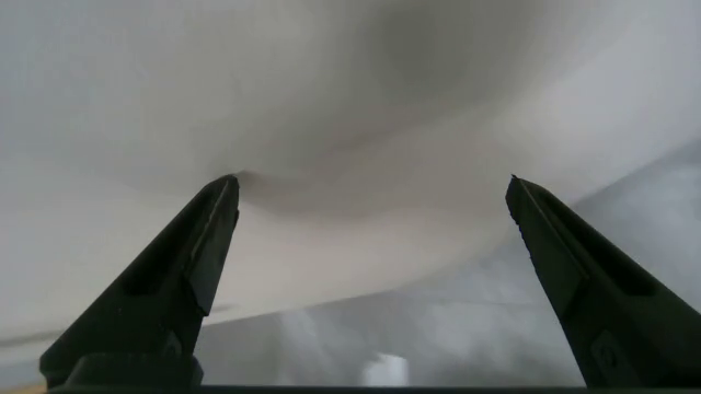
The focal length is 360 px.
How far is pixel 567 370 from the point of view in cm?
58.5

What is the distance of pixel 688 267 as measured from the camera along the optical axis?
0.505m

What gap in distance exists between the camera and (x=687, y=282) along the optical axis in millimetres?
505

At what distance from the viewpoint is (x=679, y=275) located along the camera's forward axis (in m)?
0.510

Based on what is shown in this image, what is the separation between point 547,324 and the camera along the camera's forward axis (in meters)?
0.613

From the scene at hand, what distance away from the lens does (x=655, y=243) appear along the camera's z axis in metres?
0.530

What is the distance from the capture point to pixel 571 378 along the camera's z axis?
22.84 inches
